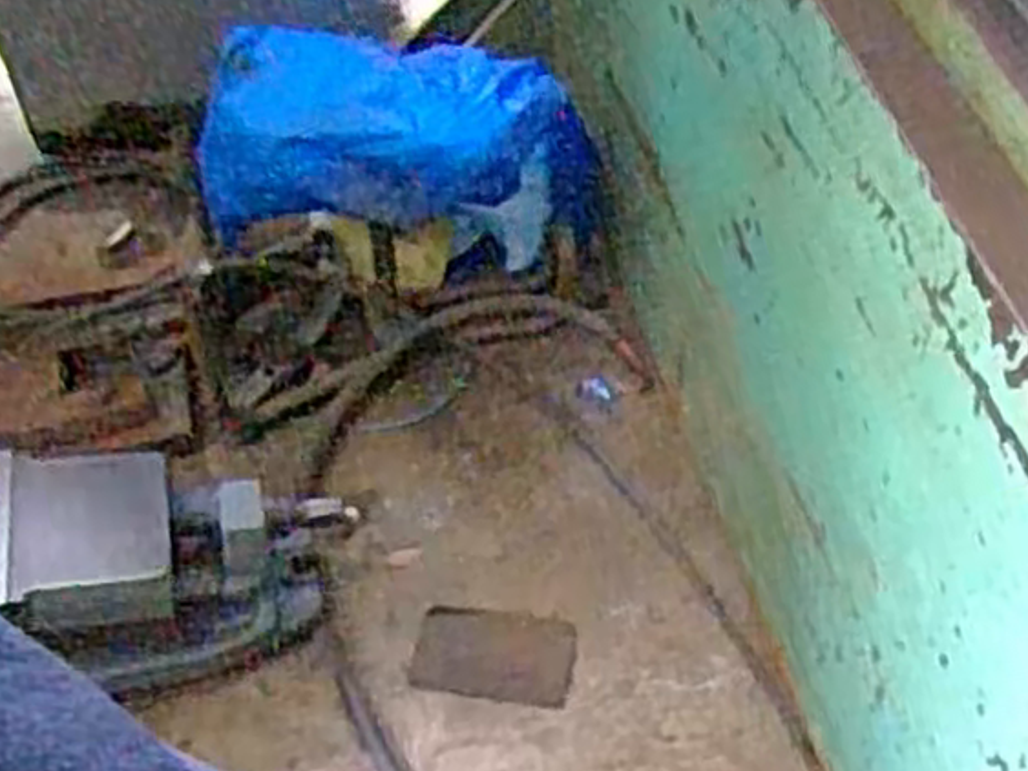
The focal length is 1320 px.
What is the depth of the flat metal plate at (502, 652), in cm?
101.4
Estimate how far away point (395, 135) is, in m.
1.04
